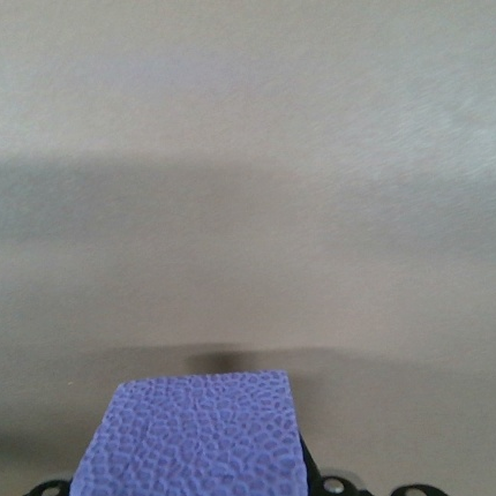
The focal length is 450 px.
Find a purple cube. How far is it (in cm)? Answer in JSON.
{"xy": [193, 464], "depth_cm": 11.0}
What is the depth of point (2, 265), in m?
0.182
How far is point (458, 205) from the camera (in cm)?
16.6
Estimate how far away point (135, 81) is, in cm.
16.2
